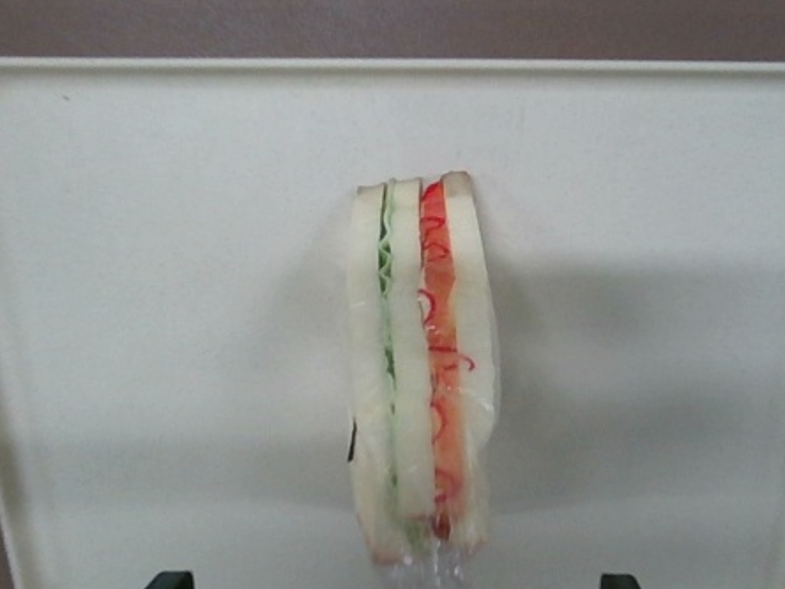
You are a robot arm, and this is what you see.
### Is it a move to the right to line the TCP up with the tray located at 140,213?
nope

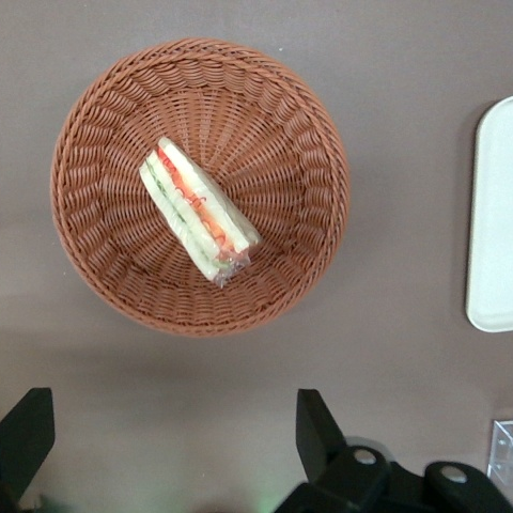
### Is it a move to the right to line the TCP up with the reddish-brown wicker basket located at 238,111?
yep

